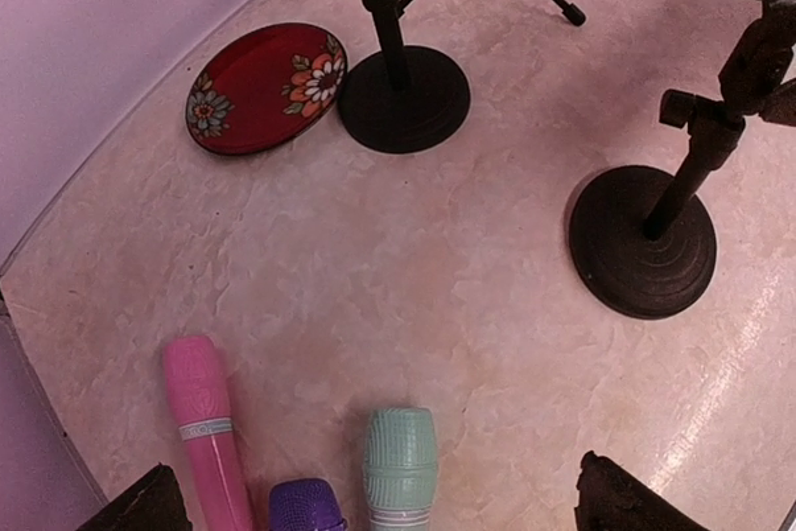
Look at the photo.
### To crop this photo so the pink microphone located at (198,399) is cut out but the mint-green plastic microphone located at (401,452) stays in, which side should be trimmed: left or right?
Left

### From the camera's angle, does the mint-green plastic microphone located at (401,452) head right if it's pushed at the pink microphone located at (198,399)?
No

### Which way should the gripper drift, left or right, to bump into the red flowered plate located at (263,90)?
Left

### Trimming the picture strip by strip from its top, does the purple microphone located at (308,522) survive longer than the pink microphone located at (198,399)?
Yes

